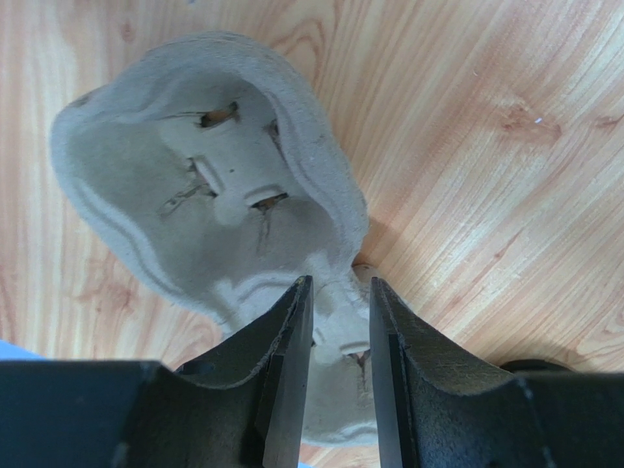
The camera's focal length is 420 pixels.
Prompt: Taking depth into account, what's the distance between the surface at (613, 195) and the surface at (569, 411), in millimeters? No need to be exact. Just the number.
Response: 191

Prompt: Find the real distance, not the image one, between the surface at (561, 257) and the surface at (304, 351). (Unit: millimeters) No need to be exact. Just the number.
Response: 152

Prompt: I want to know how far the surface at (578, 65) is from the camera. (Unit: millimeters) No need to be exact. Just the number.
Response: 154

